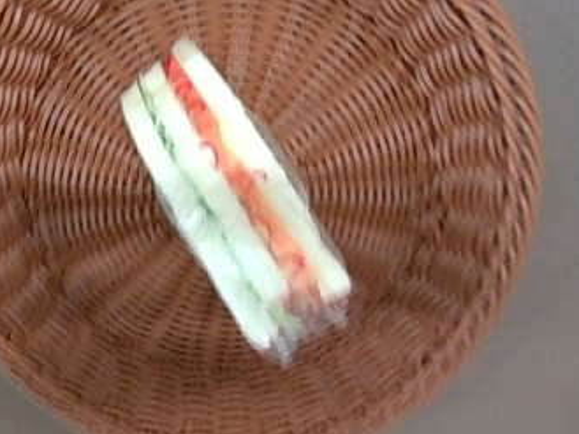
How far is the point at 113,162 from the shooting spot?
1.180ft

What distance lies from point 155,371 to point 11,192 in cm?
12.9

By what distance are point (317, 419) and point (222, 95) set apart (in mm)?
181

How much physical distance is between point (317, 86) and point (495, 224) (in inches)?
4.37

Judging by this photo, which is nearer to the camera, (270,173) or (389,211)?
(270,173)

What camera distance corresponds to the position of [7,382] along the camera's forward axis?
1.283ft

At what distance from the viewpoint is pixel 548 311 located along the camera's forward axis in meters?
0.42

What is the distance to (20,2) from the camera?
30.5 cm

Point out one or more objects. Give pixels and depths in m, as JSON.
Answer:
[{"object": "basket", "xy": [34, 313], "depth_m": 0.354}, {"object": "sandwich", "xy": [234, 220], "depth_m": 0.284}]

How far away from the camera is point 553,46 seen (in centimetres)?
38.6

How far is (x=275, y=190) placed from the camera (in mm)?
287

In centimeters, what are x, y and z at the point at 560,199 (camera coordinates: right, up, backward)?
(15.0, 0.8, -40.5)

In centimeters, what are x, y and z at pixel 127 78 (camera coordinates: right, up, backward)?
(-8.3, 7.0, -35.1)

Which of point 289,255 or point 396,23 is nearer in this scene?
point 289,255

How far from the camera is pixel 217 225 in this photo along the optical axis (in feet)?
0.94

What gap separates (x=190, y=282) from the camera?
0.38 meters

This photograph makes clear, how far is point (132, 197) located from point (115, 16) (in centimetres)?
9.1

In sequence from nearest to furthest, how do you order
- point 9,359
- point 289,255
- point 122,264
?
point 289,255, point 9,359, point 122,264
